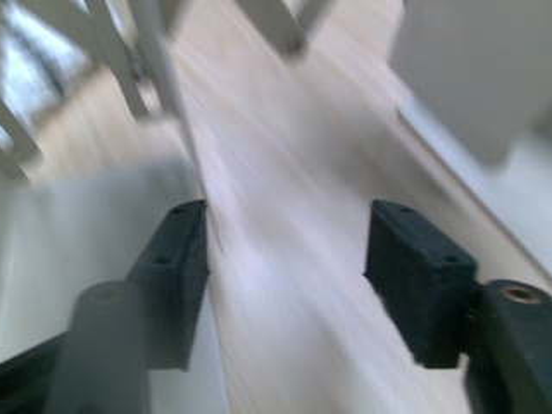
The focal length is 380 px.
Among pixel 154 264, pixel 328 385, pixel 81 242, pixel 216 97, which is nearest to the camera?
pixel 154 264

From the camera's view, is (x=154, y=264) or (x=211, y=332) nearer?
(x=154, y=264)

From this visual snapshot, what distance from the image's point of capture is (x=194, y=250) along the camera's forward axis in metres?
0.079

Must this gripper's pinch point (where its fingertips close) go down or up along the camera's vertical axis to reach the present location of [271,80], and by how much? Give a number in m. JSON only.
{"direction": "up", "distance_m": 0.080}

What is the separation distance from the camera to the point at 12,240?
16.1 centimetres

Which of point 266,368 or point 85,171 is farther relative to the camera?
point 85,171

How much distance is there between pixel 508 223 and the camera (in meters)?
0.166

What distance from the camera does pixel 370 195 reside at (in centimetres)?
17.5

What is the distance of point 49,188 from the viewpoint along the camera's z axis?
6.92 inches

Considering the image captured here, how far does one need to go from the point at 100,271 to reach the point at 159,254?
0.321ft

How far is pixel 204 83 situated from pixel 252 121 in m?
0.042

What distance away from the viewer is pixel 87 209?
16.9cm

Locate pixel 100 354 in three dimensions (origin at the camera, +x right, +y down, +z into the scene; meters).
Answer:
(-0.023, 0.020, 0.049)

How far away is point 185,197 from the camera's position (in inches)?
6.79

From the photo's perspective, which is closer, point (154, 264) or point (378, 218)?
point (154, 264)

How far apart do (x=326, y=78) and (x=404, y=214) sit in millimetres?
148

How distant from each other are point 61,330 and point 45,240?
0.043 meters

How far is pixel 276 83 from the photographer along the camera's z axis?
21.5 centimetres

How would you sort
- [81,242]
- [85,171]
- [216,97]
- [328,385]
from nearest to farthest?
[328,385] < [81,242] < [85,171] < [216,97]

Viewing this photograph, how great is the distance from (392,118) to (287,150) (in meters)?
0.060

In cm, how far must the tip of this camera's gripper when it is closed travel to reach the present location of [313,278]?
4.8

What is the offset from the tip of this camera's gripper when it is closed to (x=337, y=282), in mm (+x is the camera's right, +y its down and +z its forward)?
(22, 24, 40)

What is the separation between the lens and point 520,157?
0.187 m

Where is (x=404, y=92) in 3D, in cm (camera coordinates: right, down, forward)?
(7.1, -6.4, 21.2)

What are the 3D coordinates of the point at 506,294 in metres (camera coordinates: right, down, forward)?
(0.039, 0.015, 0.066)

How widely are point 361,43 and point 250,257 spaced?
158mm

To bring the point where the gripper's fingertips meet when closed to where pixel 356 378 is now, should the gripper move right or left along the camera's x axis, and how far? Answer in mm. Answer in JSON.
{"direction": "right", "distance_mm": 26}
